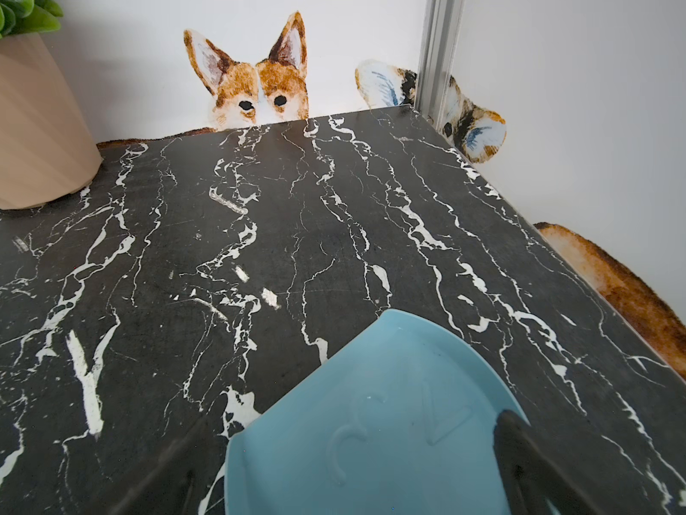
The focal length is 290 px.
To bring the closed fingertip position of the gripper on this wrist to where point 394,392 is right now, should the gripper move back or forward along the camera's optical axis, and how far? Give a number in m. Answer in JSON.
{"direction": "forward", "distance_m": 0.063}

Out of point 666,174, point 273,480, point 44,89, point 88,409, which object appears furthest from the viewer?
point 44,89

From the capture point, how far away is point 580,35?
239mm

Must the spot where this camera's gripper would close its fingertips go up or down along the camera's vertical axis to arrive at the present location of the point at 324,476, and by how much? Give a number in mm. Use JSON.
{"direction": "down", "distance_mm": 45}

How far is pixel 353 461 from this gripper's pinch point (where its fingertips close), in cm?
6.0

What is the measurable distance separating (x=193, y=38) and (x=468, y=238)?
37.8cm

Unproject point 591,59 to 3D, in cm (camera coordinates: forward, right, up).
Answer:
(23.4, 20.7, 15.4)

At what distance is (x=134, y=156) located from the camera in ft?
1.167

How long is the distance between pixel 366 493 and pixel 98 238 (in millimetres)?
290

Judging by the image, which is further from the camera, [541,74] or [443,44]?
[443,44]

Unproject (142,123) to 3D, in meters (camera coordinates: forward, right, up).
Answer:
(0.393, -0.263, 0.164)

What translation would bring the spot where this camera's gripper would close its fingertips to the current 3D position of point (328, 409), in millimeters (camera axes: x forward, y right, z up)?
(59, -12, -24)

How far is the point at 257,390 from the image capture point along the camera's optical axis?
0.576ft

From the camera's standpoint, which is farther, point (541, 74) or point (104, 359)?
point (541, 74)

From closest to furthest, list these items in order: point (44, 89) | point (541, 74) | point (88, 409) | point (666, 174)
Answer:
point (88, 409) < point (666, 174) < point (44, 89) < point (541, 74)

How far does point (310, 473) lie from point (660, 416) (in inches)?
7.84

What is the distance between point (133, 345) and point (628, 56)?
40.4cm

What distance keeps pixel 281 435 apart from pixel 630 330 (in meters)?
0.239

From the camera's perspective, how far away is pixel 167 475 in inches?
2.61

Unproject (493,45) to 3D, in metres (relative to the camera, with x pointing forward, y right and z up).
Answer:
(0.333, 0.177, 0.230)

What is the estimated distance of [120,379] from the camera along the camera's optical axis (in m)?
0.184

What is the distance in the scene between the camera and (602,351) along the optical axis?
7.17 inches

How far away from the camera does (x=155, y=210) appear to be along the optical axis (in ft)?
0.949

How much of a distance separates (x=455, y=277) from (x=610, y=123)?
174 millimetres

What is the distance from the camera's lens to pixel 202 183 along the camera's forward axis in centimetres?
31.8

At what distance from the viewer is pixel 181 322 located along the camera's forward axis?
209 millimetres
